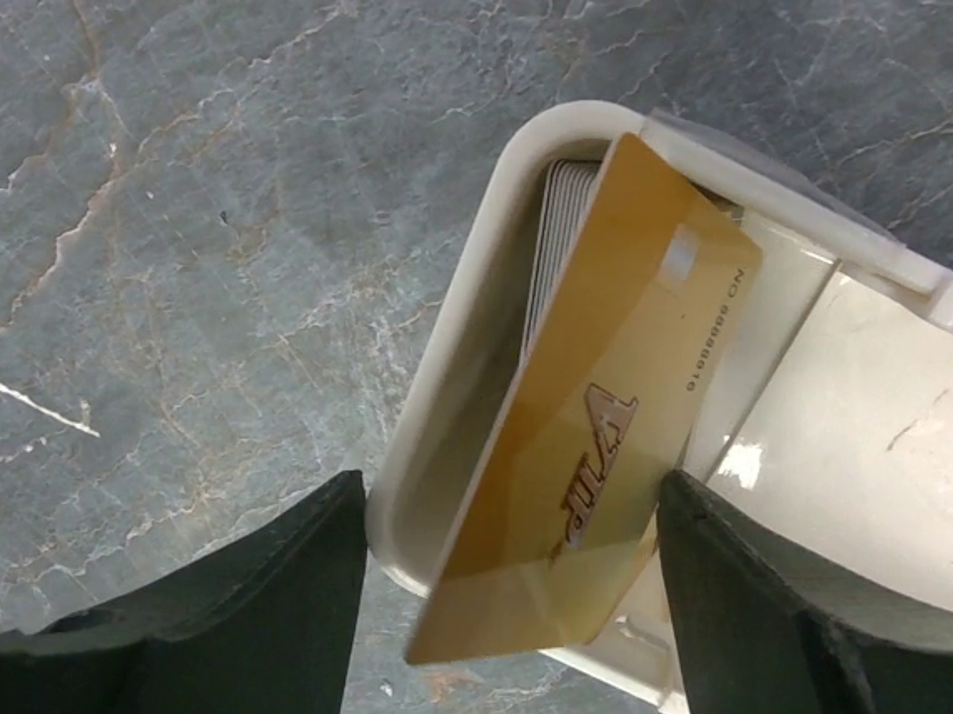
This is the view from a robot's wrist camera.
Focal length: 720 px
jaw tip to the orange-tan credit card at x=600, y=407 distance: 0.04 m
